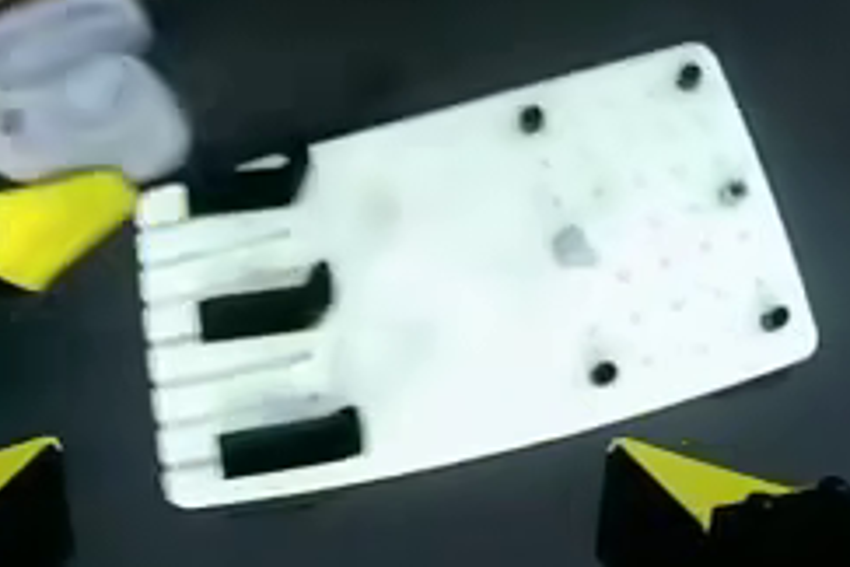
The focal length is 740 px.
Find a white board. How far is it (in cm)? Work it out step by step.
Position in the image: (508, 257)
Edges: (411, 121), (502, 449)
Span in pixels = sqrt((502 - 411)^2 + (449 - 121)^2) = 340 px
True span ≈ 15.5 cm
Depth = focal length * true span / span in pixels = 740 * 15.5 / 340 = 33.7 cm
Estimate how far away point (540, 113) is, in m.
0.329
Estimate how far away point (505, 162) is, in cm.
33.4
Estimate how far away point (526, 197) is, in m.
0.326
